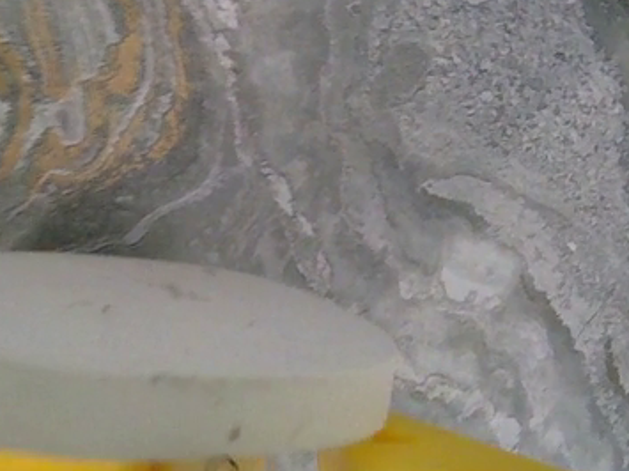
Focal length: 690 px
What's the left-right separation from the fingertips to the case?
1.0 cm to the left

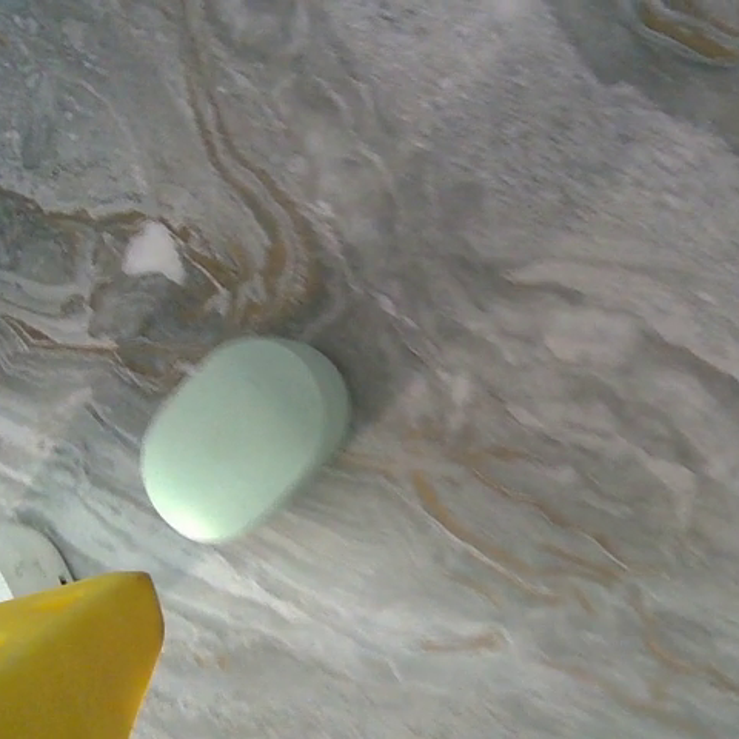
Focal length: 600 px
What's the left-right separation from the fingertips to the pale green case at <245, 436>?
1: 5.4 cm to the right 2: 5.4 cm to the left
2

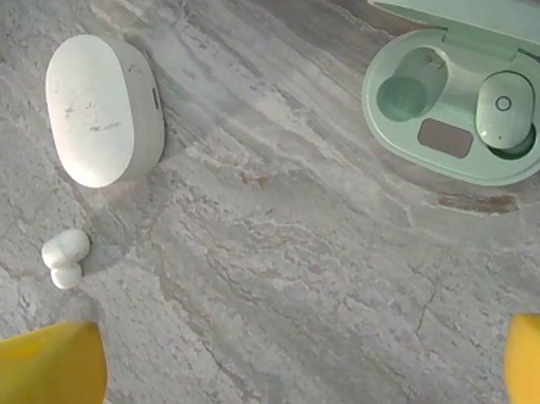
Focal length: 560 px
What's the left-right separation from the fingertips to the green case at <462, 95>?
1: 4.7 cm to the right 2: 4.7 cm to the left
1

